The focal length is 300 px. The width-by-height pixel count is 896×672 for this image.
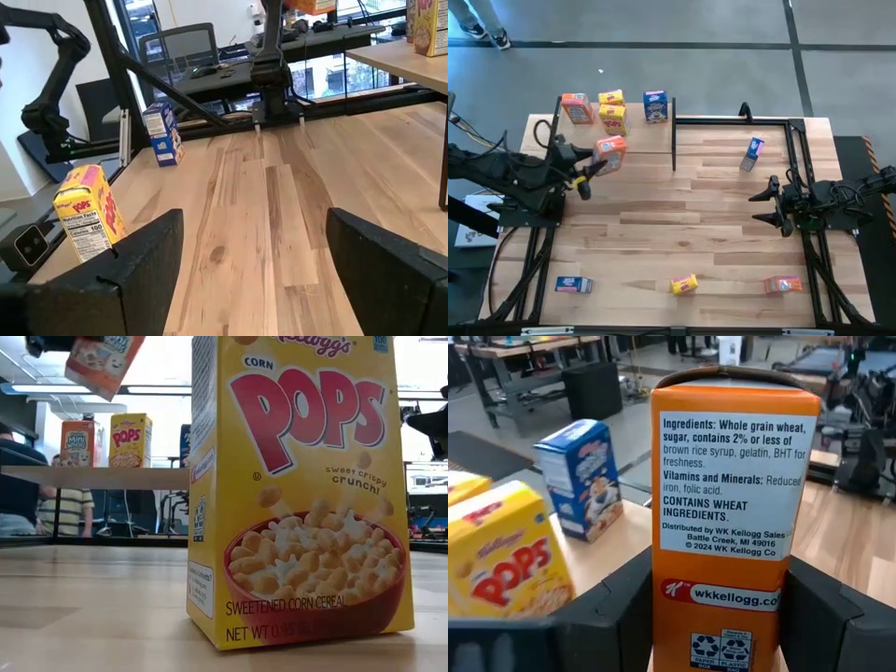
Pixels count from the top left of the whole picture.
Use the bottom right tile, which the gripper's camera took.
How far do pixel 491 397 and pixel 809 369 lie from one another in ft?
11.973

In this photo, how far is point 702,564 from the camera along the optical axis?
0.266ft

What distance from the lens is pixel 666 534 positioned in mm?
81

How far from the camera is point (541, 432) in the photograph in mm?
3473

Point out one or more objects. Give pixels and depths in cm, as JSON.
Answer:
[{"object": "yellow box", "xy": [490, 555], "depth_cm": 21.1}, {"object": "held box", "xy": [729, 496], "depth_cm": 7.5}, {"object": "blue box", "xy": [579, 476], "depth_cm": 31.8}]

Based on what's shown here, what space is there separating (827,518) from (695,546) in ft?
2.001

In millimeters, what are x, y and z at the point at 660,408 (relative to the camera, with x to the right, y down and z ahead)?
(-3, -22, 71)

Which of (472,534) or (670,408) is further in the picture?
(472,534)

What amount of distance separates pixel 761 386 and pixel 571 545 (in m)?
0.327

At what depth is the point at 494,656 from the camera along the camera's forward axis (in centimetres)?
3.8

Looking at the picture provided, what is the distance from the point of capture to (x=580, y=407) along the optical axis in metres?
3.556

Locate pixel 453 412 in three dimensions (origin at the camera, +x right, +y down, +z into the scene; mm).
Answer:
(-2936, -1236, 4194)

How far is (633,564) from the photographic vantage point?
3.42 inches

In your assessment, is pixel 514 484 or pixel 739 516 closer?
pixel 739 516

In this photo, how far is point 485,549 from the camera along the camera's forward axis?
0.207 meters

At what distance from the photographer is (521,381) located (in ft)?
11.005

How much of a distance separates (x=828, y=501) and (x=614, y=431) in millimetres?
3075

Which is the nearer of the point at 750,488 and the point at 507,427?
the point at 750,488
